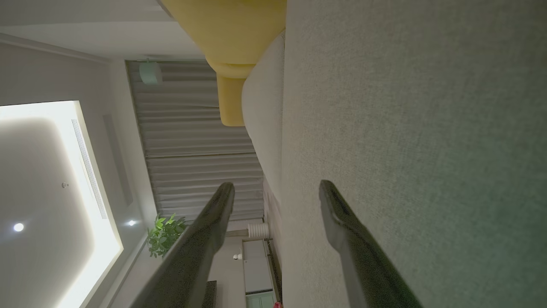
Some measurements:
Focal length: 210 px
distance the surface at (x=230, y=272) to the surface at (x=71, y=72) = 333 cm
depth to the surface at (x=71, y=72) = 244 cm
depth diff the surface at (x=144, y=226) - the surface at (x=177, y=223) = 57 cm
